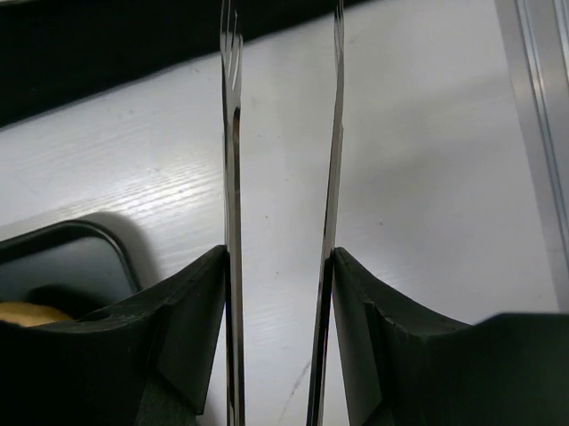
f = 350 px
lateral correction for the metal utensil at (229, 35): left
